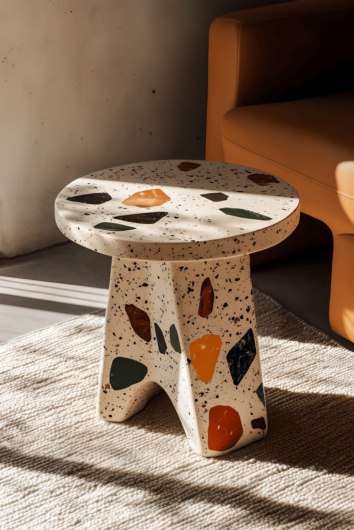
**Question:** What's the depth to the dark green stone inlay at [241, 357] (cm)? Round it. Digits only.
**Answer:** 150

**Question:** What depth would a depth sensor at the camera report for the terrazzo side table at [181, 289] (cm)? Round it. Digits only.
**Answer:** 143

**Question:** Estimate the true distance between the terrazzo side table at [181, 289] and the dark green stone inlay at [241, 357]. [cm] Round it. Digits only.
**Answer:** 17

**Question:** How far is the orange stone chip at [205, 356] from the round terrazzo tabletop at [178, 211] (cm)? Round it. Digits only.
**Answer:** 25

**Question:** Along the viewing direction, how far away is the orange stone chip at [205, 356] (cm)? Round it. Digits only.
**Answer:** 146

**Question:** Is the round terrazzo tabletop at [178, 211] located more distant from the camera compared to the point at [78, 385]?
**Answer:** No

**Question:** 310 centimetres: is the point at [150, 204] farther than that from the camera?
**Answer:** No

